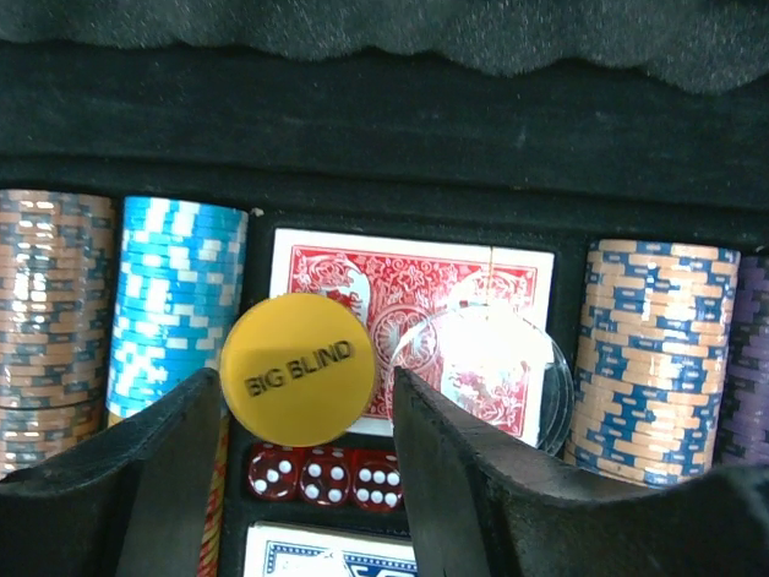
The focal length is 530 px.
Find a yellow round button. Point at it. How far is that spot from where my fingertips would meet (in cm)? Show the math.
Where the fingertips would meet: pixel (305, 384), depth ≈ 14.8 cm
Yellow round button: pixel (298, 370), depth ≈ 14.3 cm
Forward = object depth − fingertip depth = 14.3 − 14.8 = -0.5 cm
Right of the fingertips ≈ -0.2 cm
Down from the fingertips ≈ -0.5 cm
Straight-line distance = √(forward² + right² + down²) = √((-0.5)² + (-0.2)² + (-0.5)²) = 0.7 cm
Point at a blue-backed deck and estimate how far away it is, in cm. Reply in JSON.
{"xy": [323, 554], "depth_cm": 17.7}
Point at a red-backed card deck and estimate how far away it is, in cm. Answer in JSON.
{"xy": [358, 277], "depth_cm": 17.4}
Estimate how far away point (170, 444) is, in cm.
9.2
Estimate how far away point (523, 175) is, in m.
0.142
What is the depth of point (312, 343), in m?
0.140
